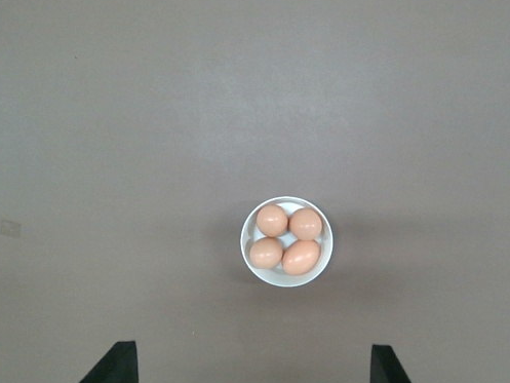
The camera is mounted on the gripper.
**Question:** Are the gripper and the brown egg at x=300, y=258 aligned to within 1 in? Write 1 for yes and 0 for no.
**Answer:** 0

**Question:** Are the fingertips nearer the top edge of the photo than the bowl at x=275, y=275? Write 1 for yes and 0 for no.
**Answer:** 0.

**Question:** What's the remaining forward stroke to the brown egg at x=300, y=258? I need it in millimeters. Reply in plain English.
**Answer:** The remaining forward travel before the fingers are even with the brown egg at x=300, y=258 is 345 mm.

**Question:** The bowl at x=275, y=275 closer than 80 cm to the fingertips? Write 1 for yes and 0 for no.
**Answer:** 1

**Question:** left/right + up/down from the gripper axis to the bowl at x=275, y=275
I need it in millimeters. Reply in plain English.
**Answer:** To line the gripper up with the bowl at x=275, y=275 in its own frame, it should move 3 mm to the right and 71 mm down.

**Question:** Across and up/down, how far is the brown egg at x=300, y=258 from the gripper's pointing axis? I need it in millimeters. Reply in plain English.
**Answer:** To center the brown egg at x=300, y=258 on the tool axis, the gripper moves 35 mm to the right and 45 mm down.

